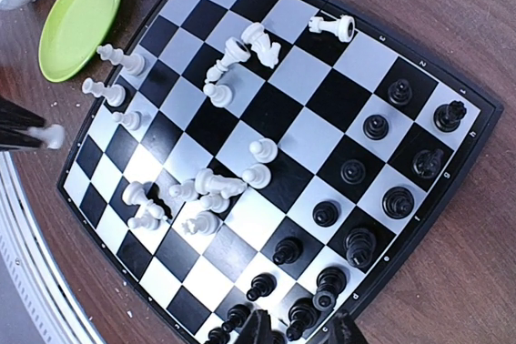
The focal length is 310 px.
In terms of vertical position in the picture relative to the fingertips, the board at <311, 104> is further up.
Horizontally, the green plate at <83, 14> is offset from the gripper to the left.
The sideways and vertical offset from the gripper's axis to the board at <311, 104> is 0.9 cm right and 3.9 cm up.
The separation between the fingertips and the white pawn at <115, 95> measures 22.9 cm.
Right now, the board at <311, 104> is 13.7 cm from the gripper tips.
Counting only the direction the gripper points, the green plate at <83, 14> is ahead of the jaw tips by 25.9 cm.
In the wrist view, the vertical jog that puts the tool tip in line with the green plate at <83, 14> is 13.0 cm up.
